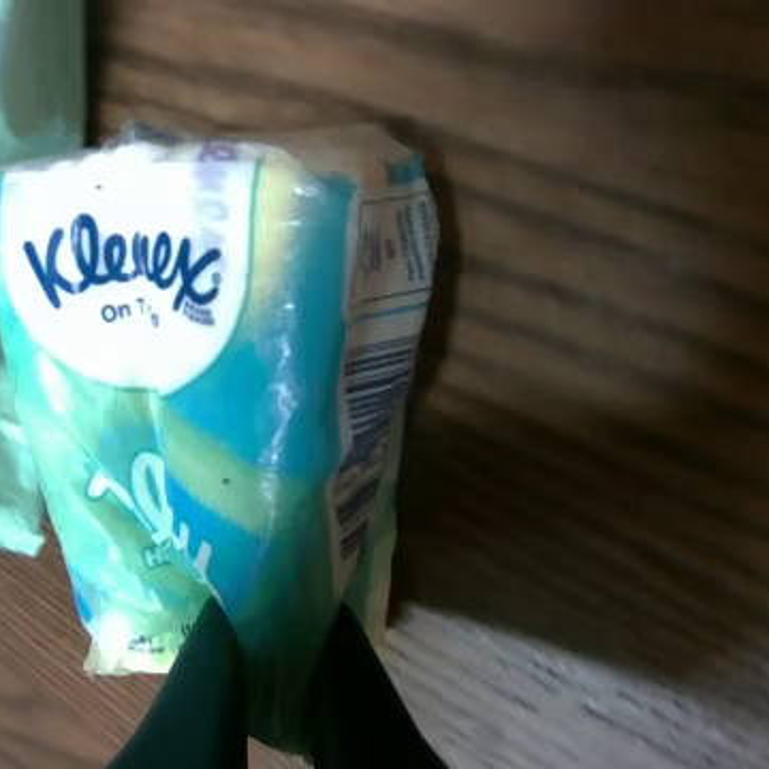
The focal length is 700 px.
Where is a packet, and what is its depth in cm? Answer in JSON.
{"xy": [212, 263], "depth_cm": 7.0}
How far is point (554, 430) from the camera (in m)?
0.084
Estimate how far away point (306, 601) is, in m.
0.076
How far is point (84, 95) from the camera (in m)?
0.102
